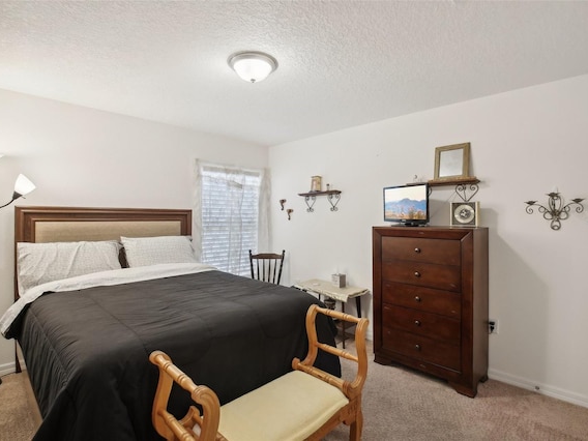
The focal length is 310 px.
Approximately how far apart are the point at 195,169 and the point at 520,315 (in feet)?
11.9

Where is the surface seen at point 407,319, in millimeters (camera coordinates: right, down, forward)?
(971, 847, 2648)

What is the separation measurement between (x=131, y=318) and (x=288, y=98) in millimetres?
2132

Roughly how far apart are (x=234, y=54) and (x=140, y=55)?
63 cm

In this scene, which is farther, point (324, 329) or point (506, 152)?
point (506, 152)

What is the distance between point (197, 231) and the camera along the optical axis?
12.7 feet

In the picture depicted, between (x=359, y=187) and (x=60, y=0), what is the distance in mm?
2877

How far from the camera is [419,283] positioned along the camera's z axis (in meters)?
2.57

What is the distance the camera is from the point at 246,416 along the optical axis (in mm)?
1370

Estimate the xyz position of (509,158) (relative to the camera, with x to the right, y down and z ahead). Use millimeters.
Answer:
(1777, -507, 2550)

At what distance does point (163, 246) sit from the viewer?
315 cm

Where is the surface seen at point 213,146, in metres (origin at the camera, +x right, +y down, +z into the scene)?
(-1.05, -0.97, 4.02)

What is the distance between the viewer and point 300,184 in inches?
165

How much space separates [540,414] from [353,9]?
9.30 ft

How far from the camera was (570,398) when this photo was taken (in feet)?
7.46

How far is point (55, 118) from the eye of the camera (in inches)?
112

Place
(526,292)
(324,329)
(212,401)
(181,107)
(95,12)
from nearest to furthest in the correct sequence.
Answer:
(212,401), (95,12), (324,329), (526,292), (181,107)

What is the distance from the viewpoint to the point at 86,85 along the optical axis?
8.22 ft

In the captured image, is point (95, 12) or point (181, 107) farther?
point (181, 107)

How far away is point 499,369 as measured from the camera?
2.60 metres

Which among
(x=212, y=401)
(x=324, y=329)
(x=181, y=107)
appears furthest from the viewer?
(x=181, y=107)

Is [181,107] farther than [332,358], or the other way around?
[181,107]

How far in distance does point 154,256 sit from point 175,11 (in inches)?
85.6
